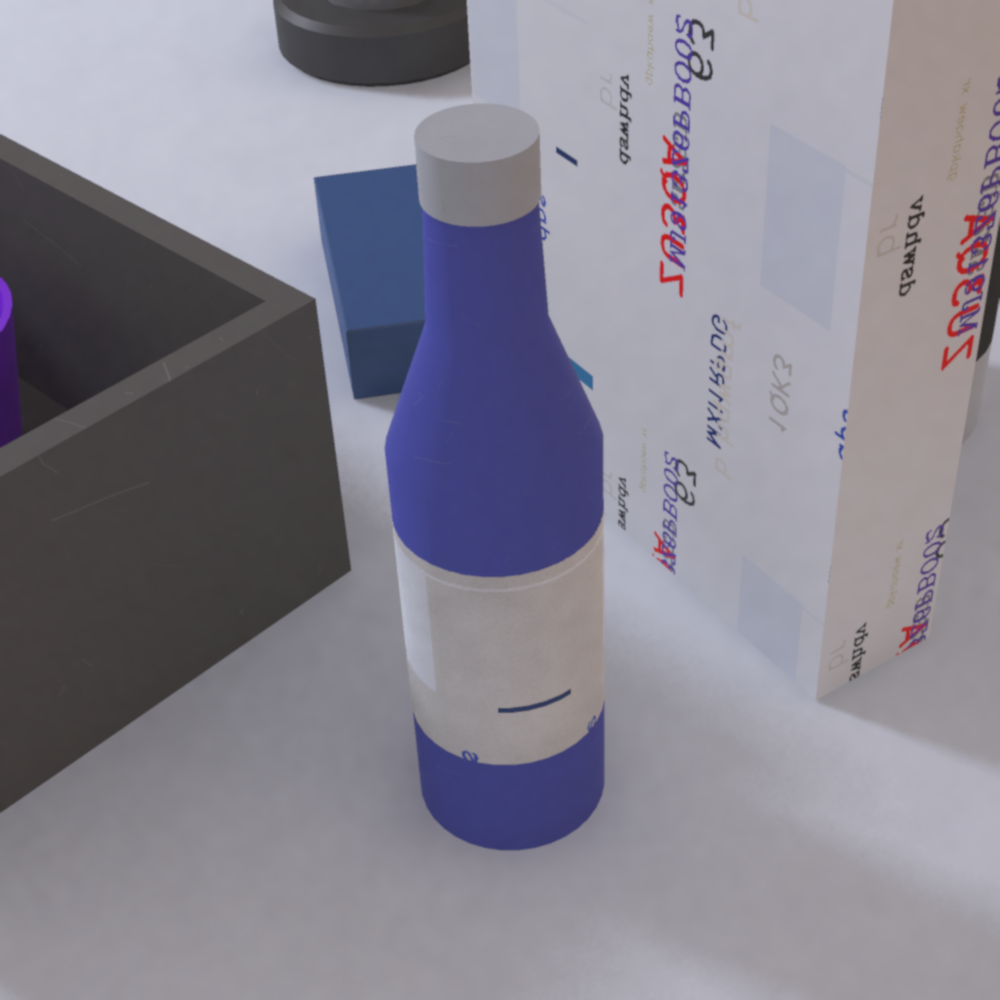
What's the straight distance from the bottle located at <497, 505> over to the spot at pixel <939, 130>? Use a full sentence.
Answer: Going straight from the bottle located at <497, 505> to the spot at pixel <939, 130> covers 0.154 m.
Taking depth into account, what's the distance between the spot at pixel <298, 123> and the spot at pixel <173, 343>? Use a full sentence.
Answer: The spot at pixel <173, 343> lies at a distance from the spot at pixel <298, 123> of about 0.332 m.
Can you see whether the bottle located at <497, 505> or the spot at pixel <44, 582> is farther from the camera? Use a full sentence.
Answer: Of the bottle located at <497, 505> and the spot at pixel <44, 582>, the one sitting further away is the spot at pixel <44, 582>.
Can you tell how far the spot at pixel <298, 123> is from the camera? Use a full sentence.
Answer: The spot at pixel <298, 123> is at a depth of 0.913 m.
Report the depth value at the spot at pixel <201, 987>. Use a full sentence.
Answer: By my estimate, the spot at pixel <201, 987> is 0.492 m from the camera.
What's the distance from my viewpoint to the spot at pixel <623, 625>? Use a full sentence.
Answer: The image puts the spot at pixel <623, 625> at a depth of 0.602 m.
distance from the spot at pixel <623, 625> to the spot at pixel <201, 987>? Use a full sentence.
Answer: The Euclidean distance from the spot at pixel <623, 625> to the spot at pixel <201, 987> measures 0.197 m.
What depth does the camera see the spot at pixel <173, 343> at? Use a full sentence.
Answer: The camera sees the spot at pixel <173, 343> at a depth of 0.615 m.
